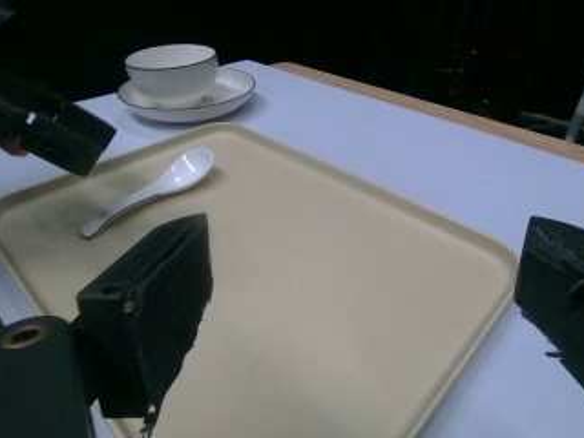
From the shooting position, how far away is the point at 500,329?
0.24 metres

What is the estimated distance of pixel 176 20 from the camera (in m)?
1.14

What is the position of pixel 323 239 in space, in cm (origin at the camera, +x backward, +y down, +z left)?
(-31.9, 1.7, -2.6)

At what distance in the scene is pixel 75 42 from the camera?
975 millimetres

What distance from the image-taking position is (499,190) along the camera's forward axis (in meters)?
0.37

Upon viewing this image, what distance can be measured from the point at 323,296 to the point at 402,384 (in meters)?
0.08

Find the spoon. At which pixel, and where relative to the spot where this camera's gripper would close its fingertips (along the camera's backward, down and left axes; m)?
[157,187], offset (-0.266, -0.036, 0.141)

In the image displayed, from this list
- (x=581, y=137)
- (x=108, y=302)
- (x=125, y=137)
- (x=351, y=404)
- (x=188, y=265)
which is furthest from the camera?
(x=581, y=137)

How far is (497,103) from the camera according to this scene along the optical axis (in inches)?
73.15

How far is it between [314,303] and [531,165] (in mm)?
304

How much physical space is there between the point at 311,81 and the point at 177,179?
1.142ft

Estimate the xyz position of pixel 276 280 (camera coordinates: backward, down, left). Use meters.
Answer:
(-0.286, 0.044, 0.010)

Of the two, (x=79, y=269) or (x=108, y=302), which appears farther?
(x=79, y=269)

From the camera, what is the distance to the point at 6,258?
312mm

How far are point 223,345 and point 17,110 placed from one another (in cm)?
18.5

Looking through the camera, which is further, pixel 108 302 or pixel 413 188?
pixel 413 188

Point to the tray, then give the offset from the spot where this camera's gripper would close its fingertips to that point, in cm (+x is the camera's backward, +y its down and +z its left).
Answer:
(331, 274), offset (-17.6, 3.4, -1.1)

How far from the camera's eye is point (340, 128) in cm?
49.4

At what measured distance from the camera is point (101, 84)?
1057mm
